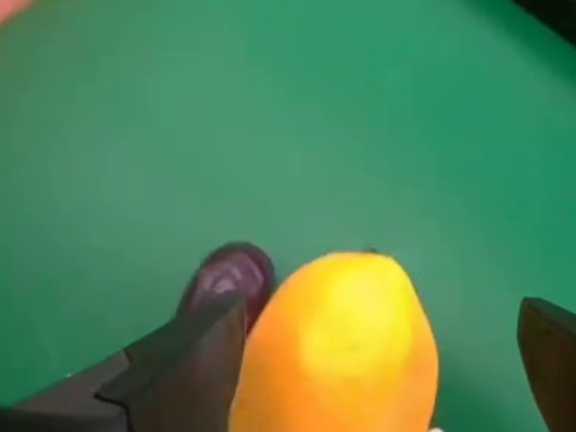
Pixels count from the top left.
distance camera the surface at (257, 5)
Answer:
approx. 0.182 meters
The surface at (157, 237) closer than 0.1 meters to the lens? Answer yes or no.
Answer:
no
